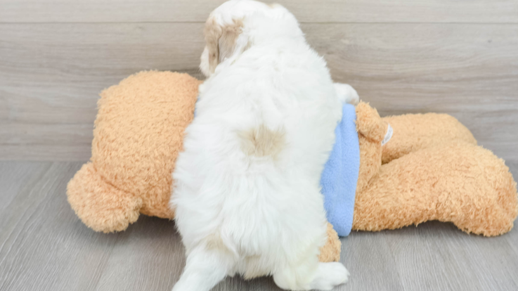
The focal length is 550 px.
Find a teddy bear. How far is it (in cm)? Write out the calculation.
Location: (380, 172)
Edge pixels: (92, 147), (513, 185)
Size in the image = sqrt((513 - 92)^2 + (185 - 147)^2) = 423 px
True size: about 48.0 cm
Depth = focal length * true size / size in the image = 550 * 48.0 / 423 = 62.4 cm
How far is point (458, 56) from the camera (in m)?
0.725
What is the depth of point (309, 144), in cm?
54.0
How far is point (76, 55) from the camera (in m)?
0.726
